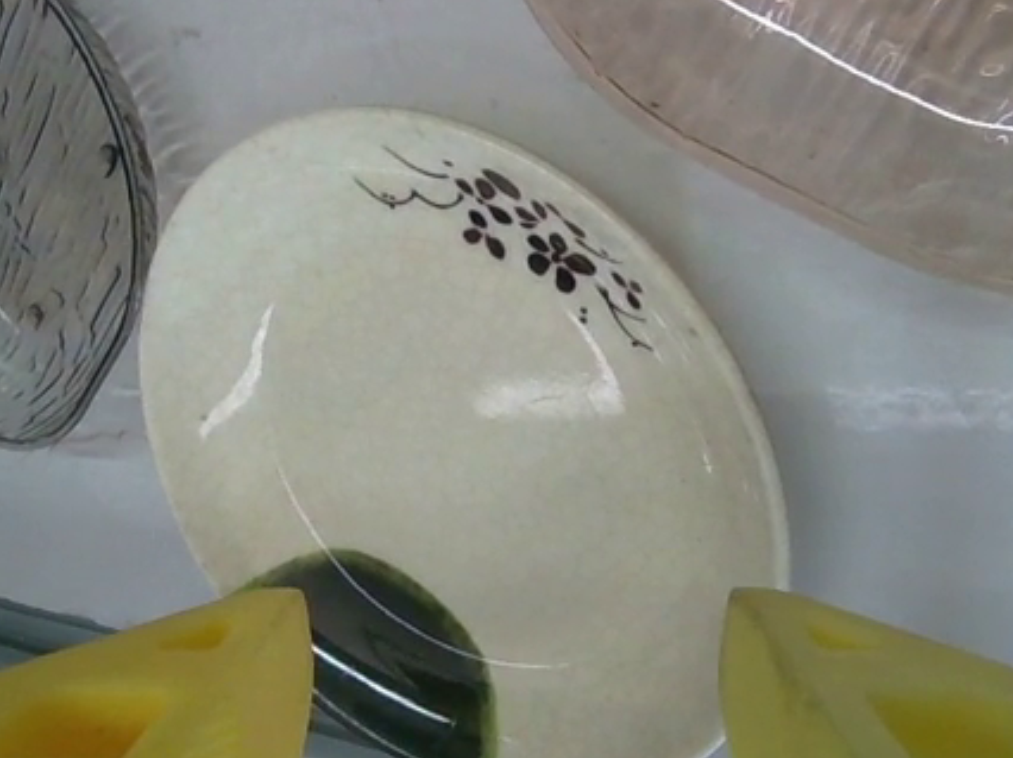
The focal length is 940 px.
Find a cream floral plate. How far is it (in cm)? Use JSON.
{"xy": [464, 421], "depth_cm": 19.9}
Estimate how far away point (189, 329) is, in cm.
22.1
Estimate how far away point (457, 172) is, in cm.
17.6
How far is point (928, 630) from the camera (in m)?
0.163
